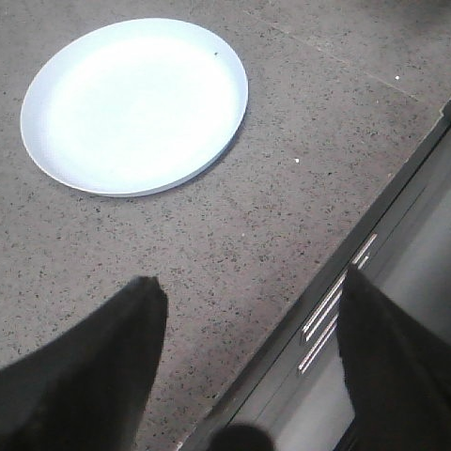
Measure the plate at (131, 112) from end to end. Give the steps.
Actual span ~ 18.2 cm
Endpoints: (22, 107), (245, 107)
Span in the image = 245 - 22 = 223 px
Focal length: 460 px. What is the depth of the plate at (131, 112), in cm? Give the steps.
Depth = focal length * actual span / span in the image = 460 * 18.2 / 223 = 37.5 cm
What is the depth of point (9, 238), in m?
0.341
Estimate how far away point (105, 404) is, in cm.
8.5
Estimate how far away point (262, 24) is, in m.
0.434
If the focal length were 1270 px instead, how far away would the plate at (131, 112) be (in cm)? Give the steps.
Depth = focal length * actual span / span in the image = 1270 * 18.2 / 223 = 103.7 cm
